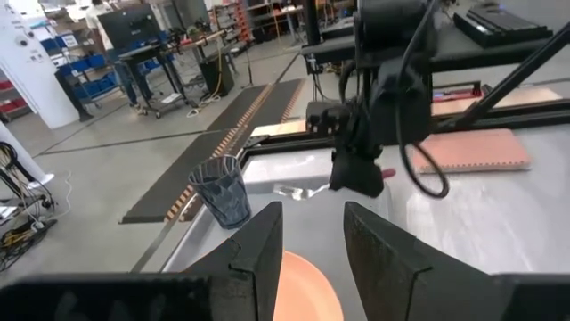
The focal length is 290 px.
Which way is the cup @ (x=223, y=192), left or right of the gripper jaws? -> Left.
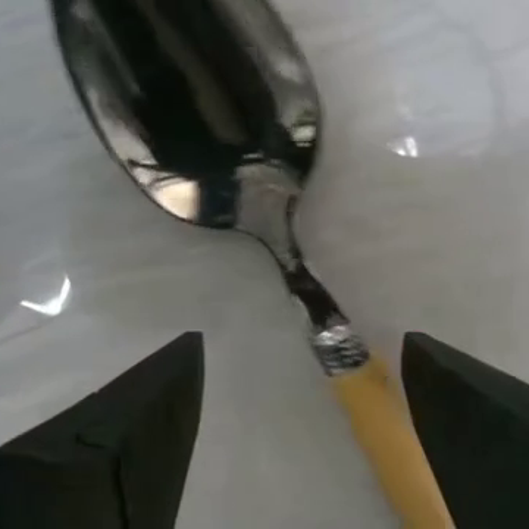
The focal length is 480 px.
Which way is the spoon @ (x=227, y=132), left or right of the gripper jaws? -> Left.
